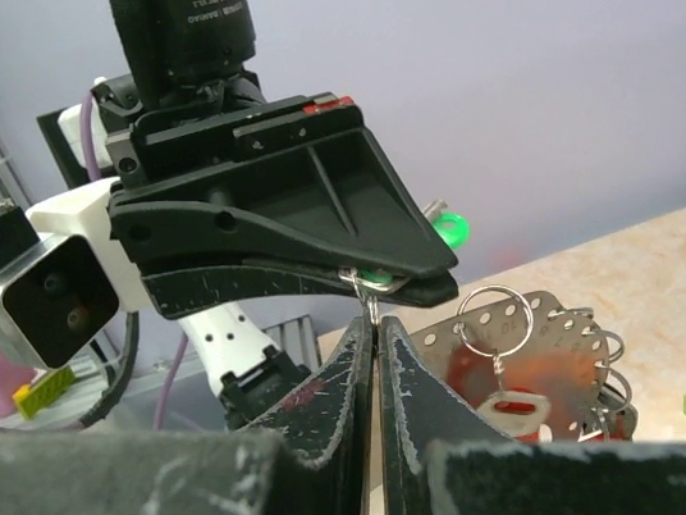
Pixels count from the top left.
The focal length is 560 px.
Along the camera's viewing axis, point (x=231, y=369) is 0.526m out.
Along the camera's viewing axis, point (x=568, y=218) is 0.878m out.
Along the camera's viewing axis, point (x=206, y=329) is 0.538m out.
